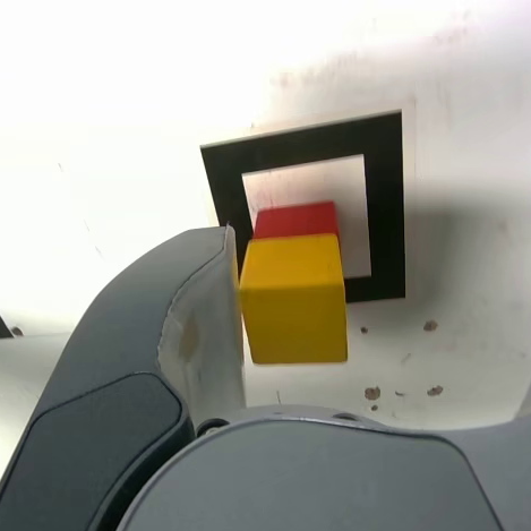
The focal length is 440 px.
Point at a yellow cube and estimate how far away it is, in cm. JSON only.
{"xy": [292, 277], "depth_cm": 17.8}
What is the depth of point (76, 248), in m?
0.268
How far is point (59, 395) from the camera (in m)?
0.073
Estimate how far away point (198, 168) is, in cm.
23.1
